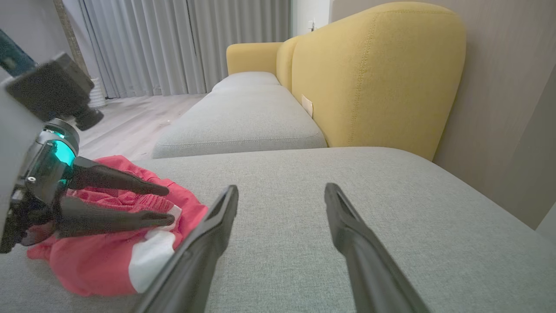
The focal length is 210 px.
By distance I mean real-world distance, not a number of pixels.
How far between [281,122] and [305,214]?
0.498 m

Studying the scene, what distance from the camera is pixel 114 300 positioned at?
18.1 cm

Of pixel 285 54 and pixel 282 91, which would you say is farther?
pixel 285 54

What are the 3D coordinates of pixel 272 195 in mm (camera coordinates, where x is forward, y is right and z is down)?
(302, -8, 31)

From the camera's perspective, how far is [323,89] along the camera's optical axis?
75.9cm

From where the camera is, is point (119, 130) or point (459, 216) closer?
point (459, 216)

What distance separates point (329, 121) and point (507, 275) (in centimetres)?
58.1

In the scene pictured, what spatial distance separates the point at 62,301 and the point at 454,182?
0.533 meters

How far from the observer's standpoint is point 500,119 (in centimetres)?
46.9

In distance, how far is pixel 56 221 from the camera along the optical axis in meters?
0.149

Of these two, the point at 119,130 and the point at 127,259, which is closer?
the point at 127,259

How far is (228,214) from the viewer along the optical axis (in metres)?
0.092

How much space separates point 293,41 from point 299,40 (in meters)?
0.151

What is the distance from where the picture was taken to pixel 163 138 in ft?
2.174

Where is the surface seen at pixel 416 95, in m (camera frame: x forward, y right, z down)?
(0.541, 0.355, -0.202)

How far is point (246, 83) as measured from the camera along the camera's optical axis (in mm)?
1618

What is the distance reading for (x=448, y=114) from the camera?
581 mm

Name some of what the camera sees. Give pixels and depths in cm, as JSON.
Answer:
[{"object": "garment", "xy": [99, 260], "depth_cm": 15.5}]
